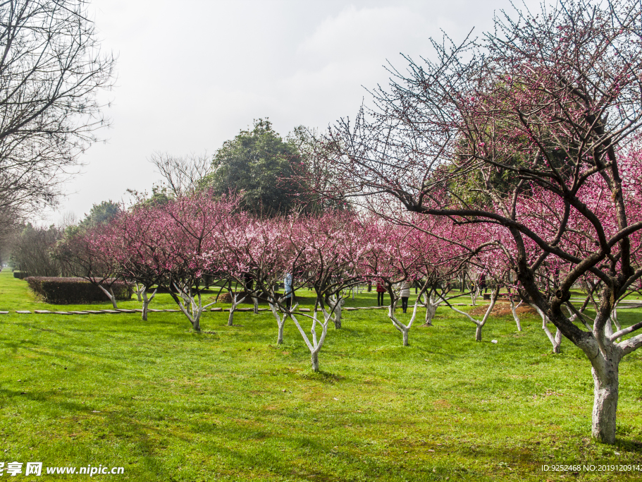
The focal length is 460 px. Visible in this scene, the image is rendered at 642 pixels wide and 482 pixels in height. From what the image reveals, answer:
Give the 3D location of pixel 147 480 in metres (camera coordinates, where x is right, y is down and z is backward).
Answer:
(-1.79, 2.47, -4.79)

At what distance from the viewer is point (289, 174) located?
3056cm

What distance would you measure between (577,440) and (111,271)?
70.3ft

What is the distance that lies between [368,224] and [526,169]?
38.9 feet

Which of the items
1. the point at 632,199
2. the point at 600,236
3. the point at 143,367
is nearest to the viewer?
the point at 600,236

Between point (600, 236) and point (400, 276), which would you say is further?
point (400, 276)

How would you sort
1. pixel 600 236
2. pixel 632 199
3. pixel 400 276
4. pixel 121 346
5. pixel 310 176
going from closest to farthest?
pixel 600 236, pixel 310 176, pixel 632 199, pixel 121 346, pixel 400 276

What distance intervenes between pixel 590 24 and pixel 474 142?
5.61 ft

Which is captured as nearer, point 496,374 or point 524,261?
point 524,261

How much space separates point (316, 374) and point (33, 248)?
39.2m

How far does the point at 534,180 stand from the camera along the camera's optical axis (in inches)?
189

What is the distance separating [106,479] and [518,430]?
17.5ft

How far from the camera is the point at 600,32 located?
14.3 feet

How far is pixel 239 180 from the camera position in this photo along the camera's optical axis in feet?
101

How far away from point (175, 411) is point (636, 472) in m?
6.15

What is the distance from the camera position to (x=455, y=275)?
38.4 ft

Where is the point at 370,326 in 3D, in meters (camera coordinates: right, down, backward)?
(1.76, 3.02, -16.12)

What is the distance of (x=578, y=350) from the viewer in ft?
38.2

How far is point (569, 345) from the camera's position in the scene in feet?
41.2

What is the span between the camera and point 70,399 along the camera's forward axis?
7.26 meters

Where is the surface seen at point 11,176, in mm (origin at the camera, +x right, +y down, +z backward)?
(-9692, -2034, -14656)

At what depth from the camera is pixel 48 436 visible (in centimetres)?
568

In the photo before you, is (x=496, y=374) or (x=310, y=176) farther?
(x=496, y=374)
